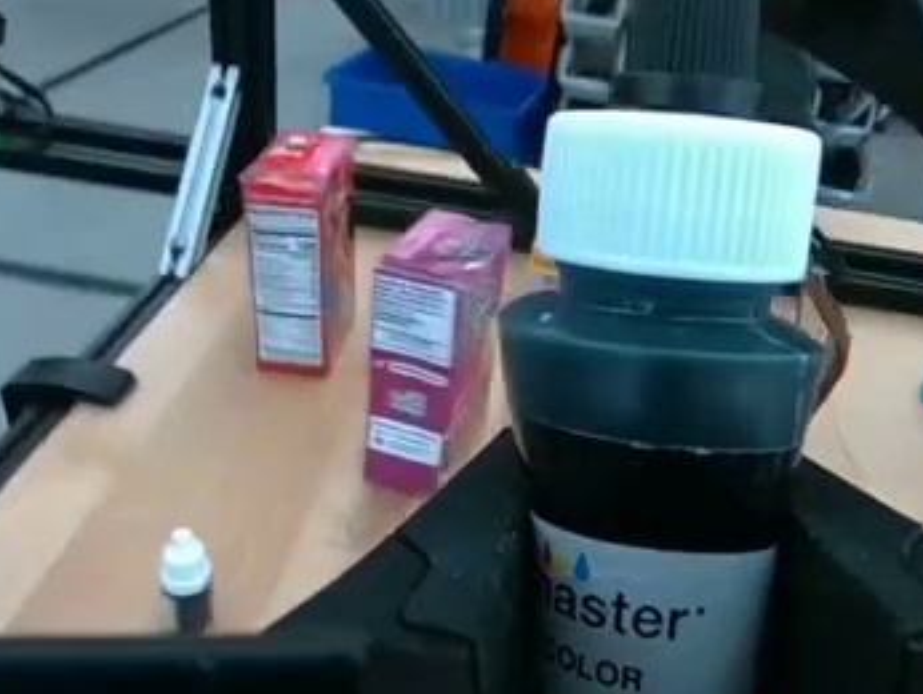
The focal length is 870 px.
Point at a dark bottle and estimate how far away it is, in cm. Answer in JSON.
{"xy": [660, 377], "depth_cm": 7.5}
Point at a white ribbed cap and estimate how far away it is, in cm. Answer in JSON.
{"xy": [678, 190], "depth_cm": 7.4}
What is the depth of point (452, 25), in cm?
280.8
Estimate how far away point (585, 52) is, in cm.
222.3
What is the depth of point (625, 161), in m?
0.075
